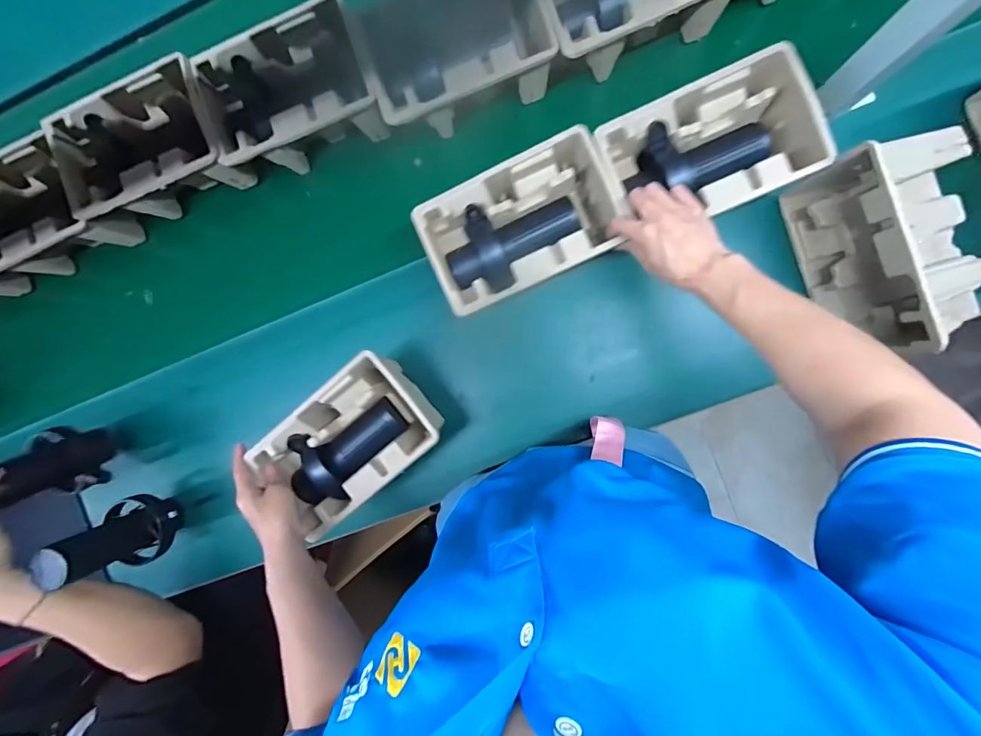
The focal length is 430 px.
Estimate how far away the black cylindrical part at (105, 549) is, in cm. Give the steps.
Edge pixels: (41, 588), (180, 504)
True size ≈ 22.5 cm
Apparent size = √((180 − 41)² + (588 − 504)²) = 162 px
Distance = focal length × true size / apparent size = 430 × 22.5 / 162 = 59.7 cm
